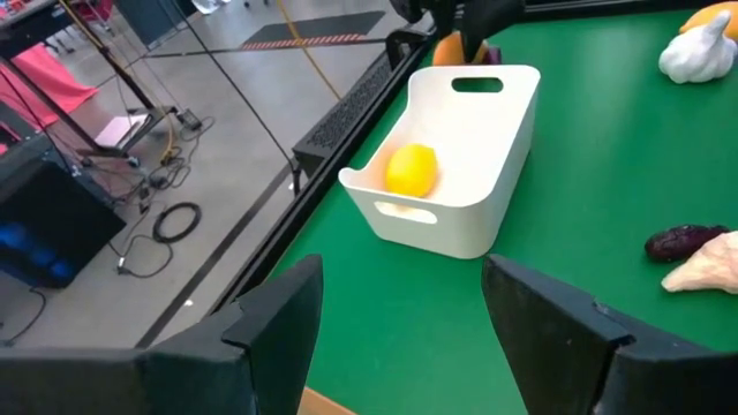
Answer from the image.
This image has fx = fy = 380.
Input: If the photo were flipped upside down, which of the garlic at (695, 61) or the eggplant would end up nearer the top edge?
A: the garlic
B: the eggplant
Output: B: the eggplant
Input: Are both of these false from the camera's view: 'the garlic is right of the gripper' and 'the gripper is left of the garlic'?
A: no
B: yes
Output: A: no
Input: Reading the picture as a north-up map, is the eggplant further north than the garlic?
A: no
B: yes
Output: A: no
